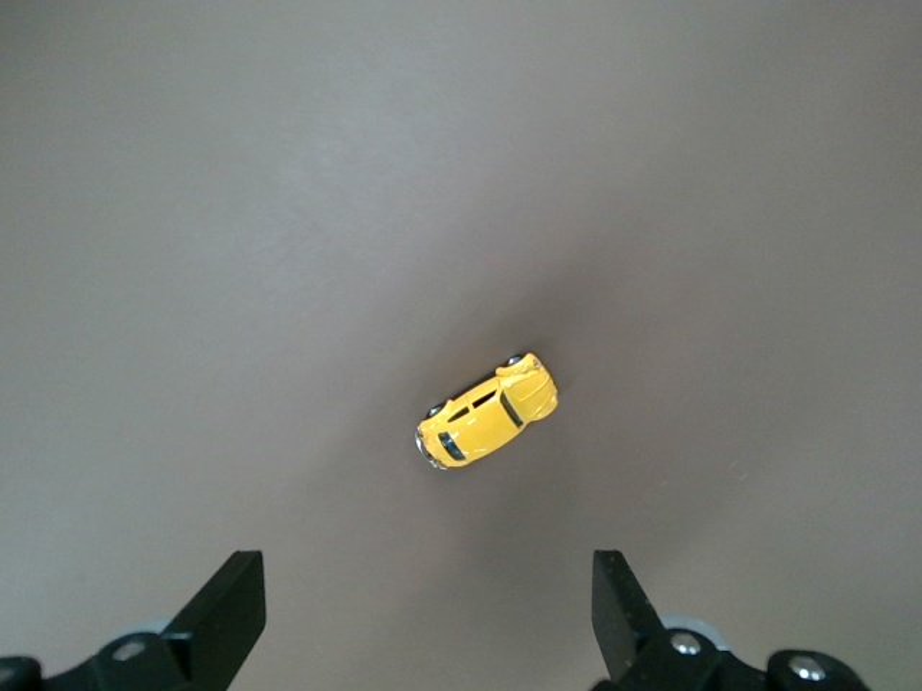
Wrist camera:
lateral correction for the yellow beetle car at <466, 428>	right
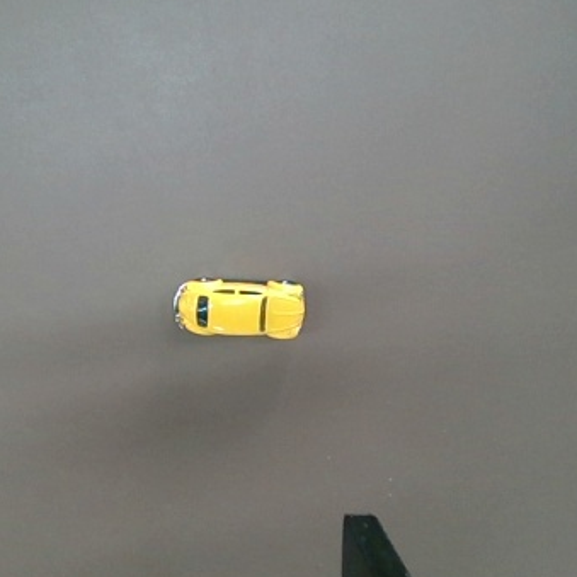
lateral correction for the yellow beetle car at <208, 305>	right
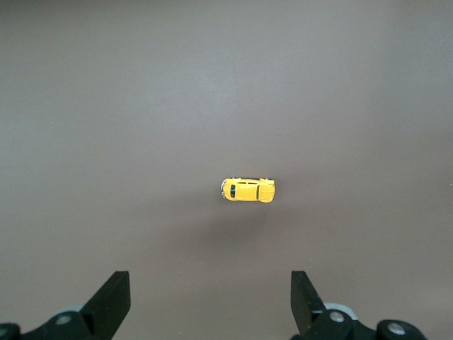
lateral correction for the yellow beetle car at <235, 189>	right
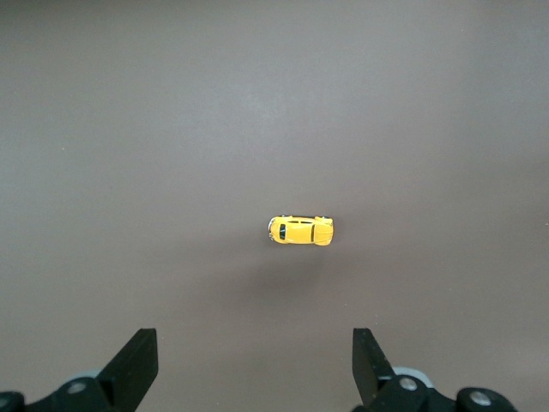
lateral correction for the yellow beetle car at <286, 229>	right
